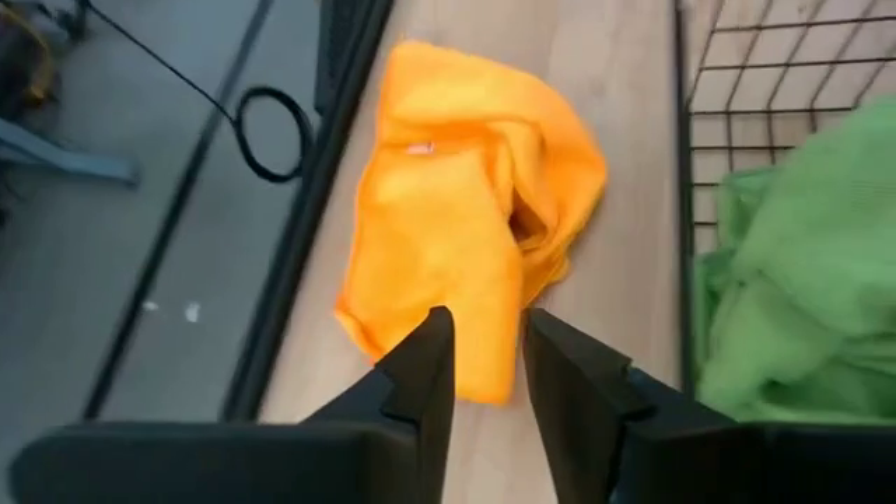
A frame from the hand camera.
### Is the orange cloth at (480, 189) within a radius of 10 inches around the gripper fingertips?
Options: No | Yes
Yes

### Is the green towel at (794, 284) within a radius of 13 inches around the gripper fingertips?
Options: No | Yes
Yes

